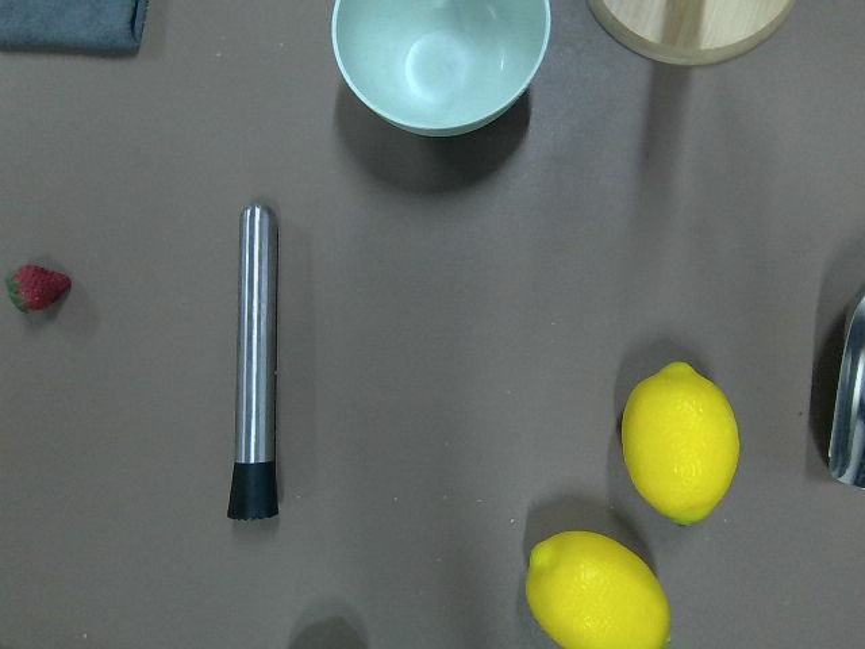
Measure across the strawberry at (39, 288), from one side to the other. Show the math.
True size ≈ 3.0 cm
Edges: (25, 266), (50, 304)
Apparent size = sqrt((50 - 25)^2 + (304 - 266)^2) = 45 px
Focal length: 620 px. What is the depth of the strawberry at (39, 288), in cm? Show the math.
Depth = focal length * true size / apparent size = 620 * 3.0 / 45 = 41.3 cm
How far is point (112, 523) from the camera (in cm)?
42.7
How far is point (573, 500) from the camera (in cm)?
40.4
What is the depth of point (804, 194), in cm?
41.0
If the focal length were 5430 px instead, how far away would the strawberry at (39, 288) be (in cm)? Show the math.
Depth = focal length * true size / apparent size = 5430 * 3.0 / 45 = 362.0 cm
